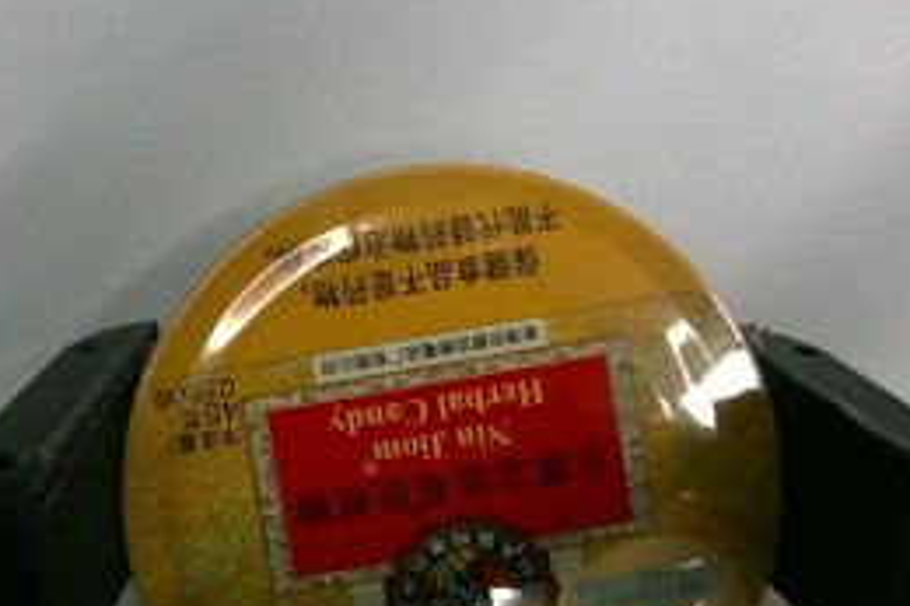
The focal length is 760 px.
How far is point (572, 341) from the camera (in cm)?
6.9
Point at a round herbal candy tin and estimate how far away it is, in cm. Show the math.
Position in the image: (453, 467)
Edges: (127, 451), (775, 451)
Size in the image = 775 - 127 = 648 px
Physical size ≈ 6.0 cm
Depth = focal length × physical size / size in the image = 760 × 6.0 / 648 = 7.0 cm
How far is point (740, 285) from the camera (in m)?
0.103
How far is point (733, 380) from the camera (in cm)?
7.0
